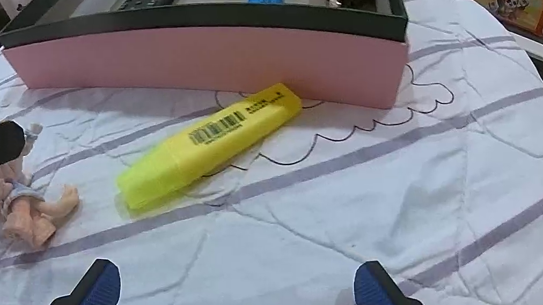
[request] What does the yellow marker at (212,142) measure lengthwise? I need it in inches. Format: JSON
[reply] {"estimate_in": 4.0}
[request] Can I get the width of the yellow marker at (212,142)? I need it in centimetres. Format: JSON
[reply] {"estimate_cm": 2.4}
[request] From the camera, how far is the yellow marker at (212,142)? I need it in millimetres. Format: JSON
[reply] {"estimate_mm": 157}
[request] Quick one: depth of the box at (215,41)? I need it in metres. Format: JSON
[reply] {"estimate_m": 0.163}
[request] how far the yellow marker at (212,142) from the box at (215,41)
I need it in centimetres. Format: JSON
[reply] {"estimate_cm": 5.5}
